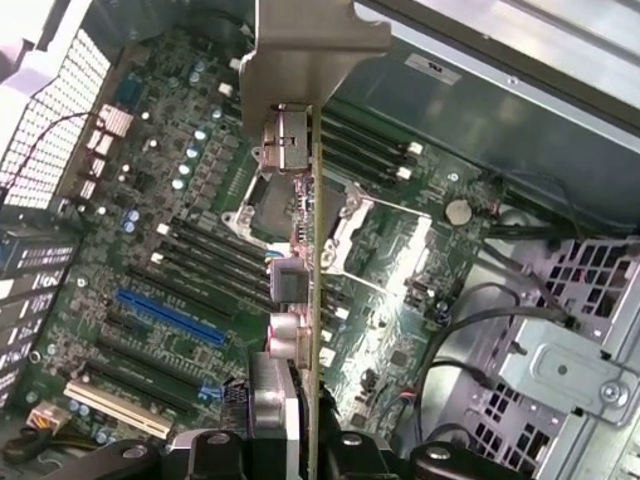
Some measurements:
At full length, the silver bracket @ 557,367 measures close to 8.2 centimeters.
